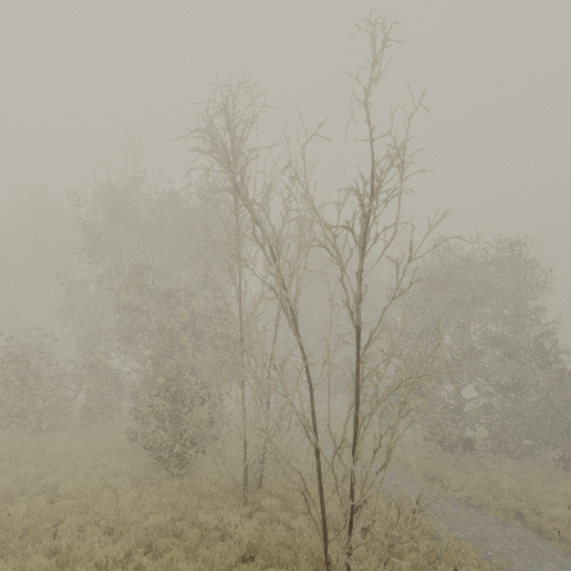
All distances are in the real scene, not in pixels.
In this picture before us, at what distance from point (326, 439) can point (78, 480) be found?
15.1 metres

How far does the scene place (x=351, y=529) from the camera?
574 centimetres

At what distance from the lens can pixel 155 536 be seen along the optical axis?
8.75m

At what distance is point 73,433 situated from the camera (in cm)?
1813

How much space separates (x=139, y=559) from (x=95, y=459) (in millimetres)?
8117

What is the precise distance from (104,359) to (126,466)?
206 inches

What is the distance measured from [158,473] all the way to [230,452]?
3.86 metres

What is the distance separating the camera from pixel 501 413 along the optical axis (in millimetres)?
19972

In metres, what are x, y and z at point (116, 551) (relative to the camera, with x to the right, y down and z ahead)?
(-3.56, 5.60, 7.82)

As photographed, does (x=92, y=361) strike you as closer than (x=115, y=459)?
No

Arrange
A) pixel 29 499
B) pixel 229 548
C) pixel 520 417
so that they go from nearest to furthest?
pixel 229 548, pixel 29 499, pixel 520 417

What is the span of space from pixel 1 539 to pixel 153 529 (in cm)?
331

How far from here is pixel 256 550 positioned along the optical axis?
9.09m

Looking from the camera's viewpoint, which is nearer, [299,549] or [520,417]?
[299,549]

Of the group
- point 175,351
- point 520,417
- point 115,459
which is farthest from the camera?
point 520,417

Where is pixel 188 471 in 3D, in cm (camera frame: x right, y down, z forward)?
(-343, 658, 1298)

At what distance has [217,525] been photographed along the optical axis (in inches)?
380

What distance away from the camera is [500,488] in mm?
15049

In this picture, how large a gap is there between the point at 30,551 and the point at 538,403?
2262 cm

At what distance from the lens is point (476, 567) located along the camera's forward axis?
29.8ft

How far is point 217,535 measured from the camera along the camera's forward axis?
9318 millimetres

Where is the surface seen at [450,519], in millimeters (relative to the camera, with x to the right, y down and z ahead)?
(5544, 7783, 12234)

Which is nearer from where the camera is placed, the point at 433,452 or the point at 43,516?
the point at 43,516
